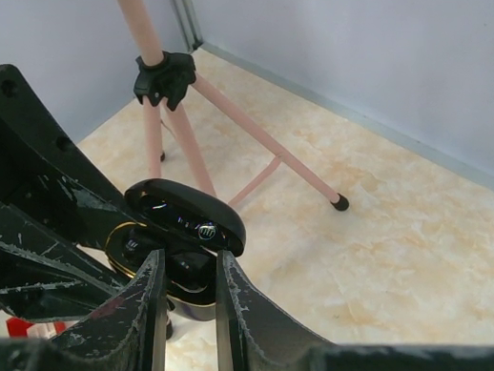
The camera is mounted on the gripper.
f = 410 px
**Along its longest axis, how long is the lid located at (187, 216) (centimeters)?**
5.0 cm, roughly.

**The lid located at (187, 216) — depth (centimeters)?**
Around 16.0 cm.

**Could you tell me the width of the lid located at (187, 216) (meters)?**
It's about 0.017 m across.

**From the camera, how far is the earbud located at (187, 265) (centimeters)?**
Roughly 15.1 cm from the viewpoint.

